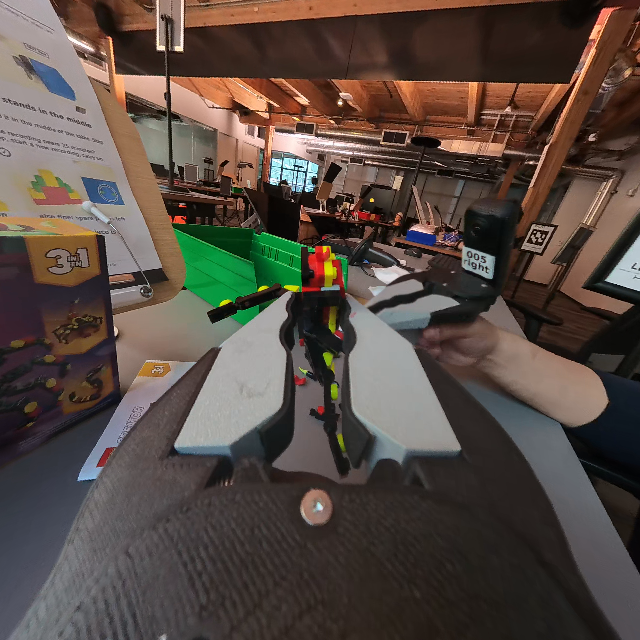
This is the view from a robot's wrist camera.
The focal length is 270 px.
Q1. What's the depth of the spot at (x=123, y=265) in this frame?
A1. 10.6 in, roughly.

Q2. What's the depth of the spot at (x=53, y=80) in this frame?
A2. 9.6 in, roughly.

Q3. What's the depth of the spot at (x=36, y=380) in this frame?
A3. 6.5 in, roughly.

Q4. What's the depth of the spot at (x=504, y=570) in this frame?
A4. 1.7 in, roughly.

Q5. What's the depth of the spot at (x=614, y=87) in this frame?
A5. 114.8 in, roughly.

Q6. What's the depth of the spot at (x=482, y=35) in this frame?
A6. 109.3 in, roughly.

